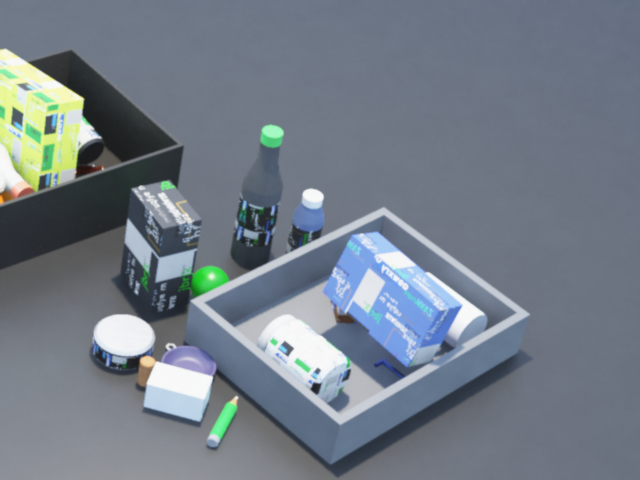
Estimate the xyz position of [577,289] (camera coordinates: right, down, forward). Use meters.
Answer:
(0.403, 0.078, 2.822)

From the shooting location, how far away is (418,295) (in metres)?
2.49

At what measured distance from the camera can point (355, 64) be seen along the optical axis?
323.1 cm

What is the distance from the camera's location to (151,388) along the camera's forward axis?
2.43 m

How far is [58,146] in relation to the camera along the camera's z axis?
265.7cm

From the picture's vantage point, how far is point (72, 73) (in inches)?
114.63

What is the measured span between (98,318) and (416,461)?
50.1 cm

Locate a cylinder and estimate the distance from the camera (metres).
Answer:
(145, 370), 2.462 metres

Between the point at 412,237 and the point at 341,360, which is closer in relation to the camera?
the point at 341,360

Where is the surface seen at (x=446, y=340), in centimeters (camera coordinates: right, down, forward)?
(18.5, 14.7, 263.8)

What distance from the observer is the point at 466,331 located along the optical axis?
8.596 feet

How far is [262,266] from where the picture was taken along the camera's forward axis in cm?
261.3

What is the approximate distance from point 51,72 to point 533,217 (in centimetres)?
81.7

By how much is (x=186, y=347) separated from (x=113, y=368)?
0.11 m

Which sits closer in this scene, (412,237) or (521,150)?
(412,237)

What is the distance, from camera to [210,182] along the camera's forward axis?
113.33 inches

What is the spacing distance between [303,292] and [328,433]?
1.132 feet

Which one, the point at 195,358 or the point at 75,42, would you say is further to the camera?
the point at 75,42
